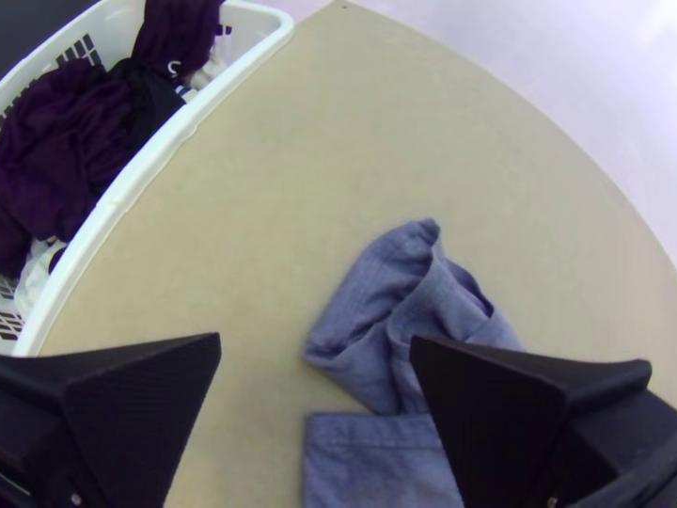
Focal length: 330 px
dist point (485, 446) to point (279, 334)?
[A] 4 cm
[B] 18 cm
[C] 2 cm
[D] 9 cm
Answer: B
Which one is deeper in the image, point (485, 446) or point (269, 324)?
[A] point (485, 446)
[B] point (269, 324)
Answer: B
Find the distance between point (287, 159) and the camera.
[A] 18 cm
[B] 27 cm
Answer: B
